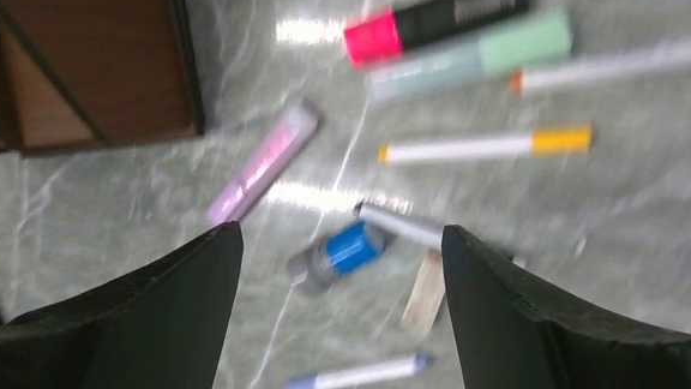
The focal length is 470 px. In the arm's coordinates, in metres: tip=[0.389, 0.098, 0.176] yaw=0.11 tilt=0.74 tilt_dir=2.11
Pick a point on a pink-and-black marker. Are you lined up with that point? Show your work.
Pink-and-black marker: pixel (388, 34)
Spot straight below the gripper: (439, 154)
Offset right in the image ≈ -0.030 m
Offset up in the image ≈ 0.071 m
Image right, in the arm's axes = (cos(yaw), sin(yaw)) = (cos(0.11), sin(0.11)) = (0.994, 0.110)
Image up, in the arm's axes = (-sin(yaw), cos(yaw)) = (-0.110, 0.994)
Move = offset right * image right + offset up * image up = -0.030 * (0.994, 0.110) + 0.071 * (-0.110, 0.994) = (-0.038, 0.067) m
Target = tip + move = (0.389, 0.098) + (-0.038, 0.067) = (0.351, 0.165) m
Length of the move = sqrt((-0.038)^2 + 0.067^2) = 0.077 m
Lined up (within 0.02 m)? 0.077 >= 0.02, so no
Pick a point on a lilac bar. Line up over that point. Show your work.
Lilac bar: pixel (283, 142)
Spot straight below the gripper: (439, 154)
Offset right in the image ≈ -0.104 m
Offset up in the image ≈ 0.003 m
Image right, in the arm's axes = (cos(yaw), sin(yaw)) = (cos(0.11), sin(0.11)) = (0.994, 0.110)
Image up, in the arm's axes = (-sin(yaw), cos(yaw)) = (-0.110, 0.994)
Move = offset right * image right + offset up * image up = -0.104 * (0.994, 0.110) + 0.003 * (-0.110, 0.994) = (-0.104, -0.008) m
Target = tip + move = (0.389, 0.098) + (-0.104, -0.008) = (0.285, 0.090) m
Length of the move = sqrt((-0.104)^2 + (-0.008)^2) = 0.104 m
Lined up before moving (within 0.02 m)? 0.104 >= 0.02, so no
